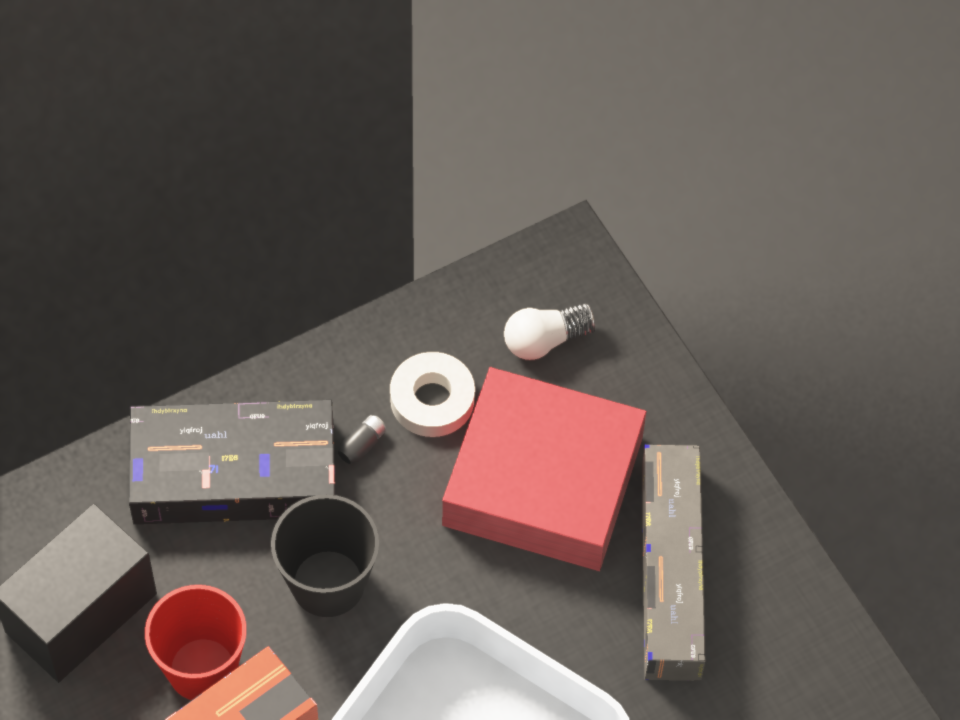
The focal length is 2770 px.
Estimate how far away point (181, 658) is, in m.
2.19
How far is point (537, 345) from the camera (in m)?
2.30
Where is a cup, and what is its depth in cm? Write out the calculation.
Location: (196, 637)
Edges: (157, 663), (238, 605)
Span in pixels = sqrt((238 - 157)**2 + (663 - 605)**2) = 100 px
True span ~ 8.1 cm
Depth = focal length * true span / span in pixels = 2770 * 8.1 / 100 = 224.4 cm
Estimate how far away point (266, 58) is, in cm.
260.7
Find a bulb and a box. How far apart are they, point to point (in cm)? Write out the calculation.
Bulb: pixel (545, 329), depth ~ 230.3 cm
Box: pixel (543, 468), depth ~ 222.9 cm
Gap across the image ~ 11.3 cm
Depth gap = 230.3 - 222.9 = 7.4 cm
Straight-line distance = sqrt(gap across the image**2 + depth gap**2) = sqrt(11.3**2 + 7.4**2) = 13.5 cm
